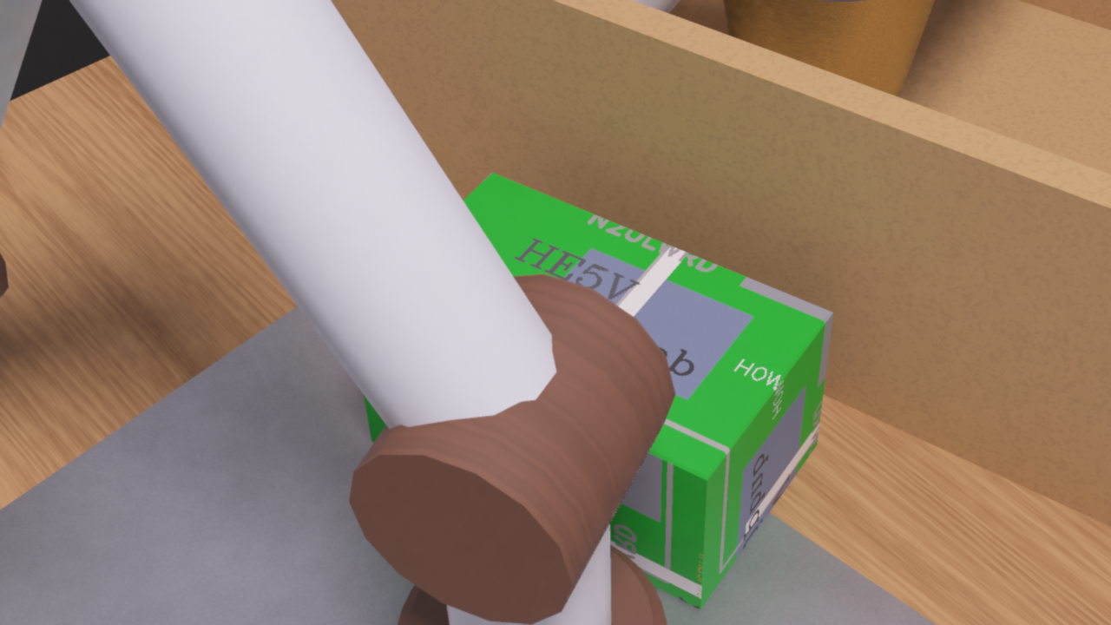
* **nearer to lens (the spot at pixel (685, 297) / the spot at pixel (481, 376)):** the spot at pixel (481, 376)
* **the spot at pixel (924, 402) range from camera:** 52.2 cm
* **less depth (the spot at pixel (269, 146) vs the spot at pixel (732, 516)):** the spot at pixel (269, 146)
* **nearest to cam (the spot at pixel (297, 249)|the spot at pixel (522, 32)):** the spot at pixel (297, 249)
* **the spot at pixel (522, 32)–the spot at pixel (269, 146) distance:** 21.4 cm
